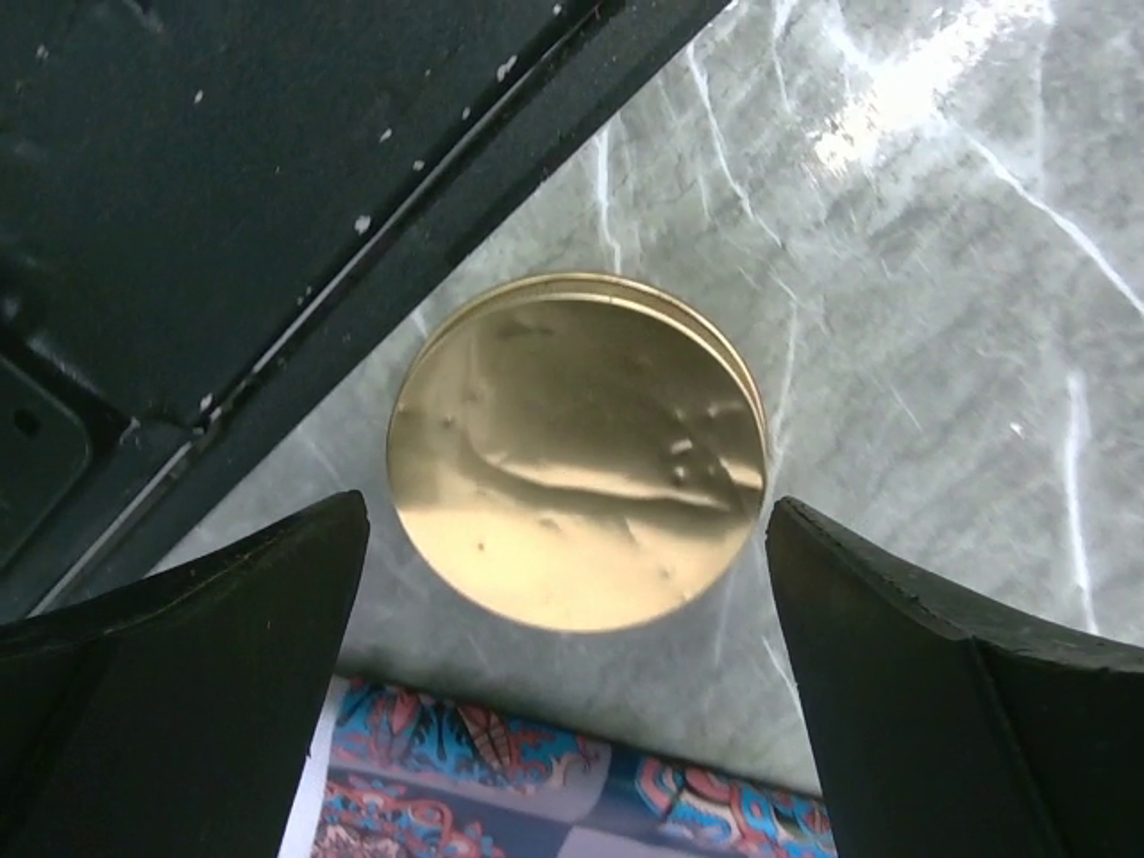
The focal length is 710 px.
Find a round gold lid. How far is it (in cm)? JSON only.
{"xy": [576, 447], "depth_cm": 14.0}
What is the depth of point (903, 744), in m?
0.083
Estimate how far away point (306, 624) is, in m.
0.121
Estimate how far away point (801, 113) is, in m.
0.132
